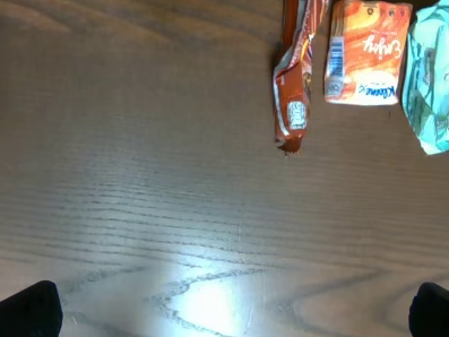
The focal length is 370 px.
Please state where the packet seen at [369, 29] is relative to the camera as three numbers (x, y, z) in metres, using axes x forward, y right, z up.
(0.258, 0.094, 0.101)

